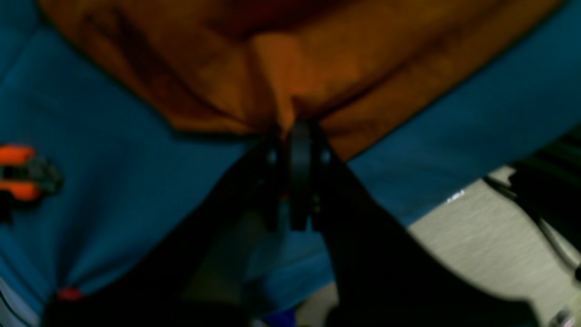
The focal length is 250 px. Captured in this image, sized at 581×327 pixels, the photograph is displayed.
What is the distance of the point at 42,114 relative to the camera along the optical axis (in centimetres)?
12.9

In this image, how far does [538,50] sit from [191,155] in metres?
0.159

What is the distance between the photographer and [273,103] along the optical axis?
0.102m

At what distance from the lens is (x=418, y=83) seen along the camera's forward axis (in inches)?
4.02

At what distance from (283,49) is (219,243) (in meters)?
0.077

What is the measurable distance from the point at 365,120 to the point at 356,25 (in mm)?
37

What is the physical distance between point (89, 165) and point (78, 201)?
1.01 inches

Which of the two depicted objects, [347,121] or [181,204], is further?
[181,204]

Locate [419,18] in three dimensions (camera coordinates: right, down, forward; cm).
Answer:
(4.9, -5.8, 9.6)

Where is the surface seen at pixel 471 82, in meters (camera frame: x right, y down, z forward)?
(0.074, -0.035, 0.103)

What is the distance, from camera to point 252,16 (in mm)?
103

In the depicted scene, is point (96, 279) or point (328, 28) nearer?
point (328, 28)

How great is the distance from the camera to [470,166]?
0.374 ft

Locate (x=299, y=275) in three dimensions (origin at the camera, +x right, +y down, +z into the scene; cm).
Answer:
(0.3, 6.4, 14.4)

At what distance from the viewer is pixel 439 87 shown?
0.337 feet

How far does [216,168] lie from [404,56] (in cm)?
9.9

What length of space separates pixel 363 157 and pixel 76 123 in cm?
14.9

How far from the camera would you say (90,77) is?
0.394ft

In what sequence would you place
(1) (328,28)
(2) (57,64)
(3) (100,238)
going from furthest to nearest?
(3) (100,238) > (2) (57,64) > (1) (328,28)

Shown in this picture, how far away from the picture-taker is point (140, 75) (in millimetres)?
115

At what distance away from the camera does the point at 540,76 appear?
0.100 metres

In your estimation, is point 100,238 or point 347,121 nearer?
point 347,121

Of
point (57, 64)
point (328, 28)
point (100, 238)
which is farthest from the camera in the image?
point (100, 238)
